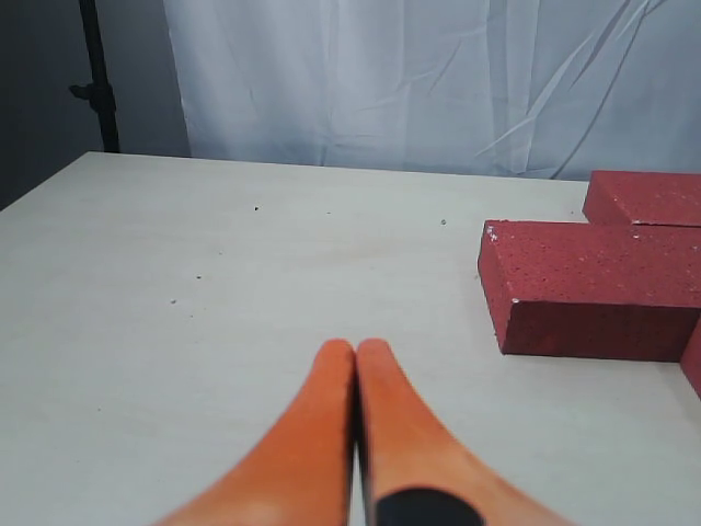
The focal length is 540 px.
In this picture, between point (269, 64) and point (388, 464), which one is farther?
point (269, 64)

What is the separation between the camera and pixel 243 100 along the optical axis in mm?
714

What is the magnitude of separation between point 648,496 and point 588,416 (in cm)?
5.8

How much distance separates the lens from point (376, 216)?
58.8cm

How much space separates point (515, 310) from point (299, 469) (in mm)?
335

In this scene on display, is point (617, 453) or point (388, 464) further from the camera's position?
point (617, 453)

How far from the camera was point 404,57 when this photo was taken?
26.20 inches

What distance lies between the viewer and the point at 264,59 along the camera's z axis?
2.251 ft

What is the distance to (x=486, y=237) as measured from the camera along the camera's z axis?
46.7cm

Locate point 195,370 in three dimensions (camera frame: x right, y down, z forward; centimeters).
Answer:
(-10.7, 9.2, 37.8)

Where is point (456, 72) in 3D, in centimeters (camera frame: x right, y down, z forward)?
(13.3, -20.5, 66.9)

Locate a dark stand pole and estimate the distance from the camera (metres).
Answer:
[100, 77], 0.711 metres

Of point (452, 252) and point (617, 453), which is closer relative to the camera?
point (617, 453)

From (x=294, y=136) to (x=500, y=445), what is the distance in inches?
19.97

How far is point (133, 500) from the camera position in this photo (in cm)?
29.3

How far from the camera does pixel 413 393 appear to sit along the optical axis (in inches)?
3.63

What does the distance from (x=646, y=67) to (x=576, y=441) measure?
19.76 inches

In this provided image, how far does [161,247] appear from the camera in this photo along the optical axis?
1.703 feet
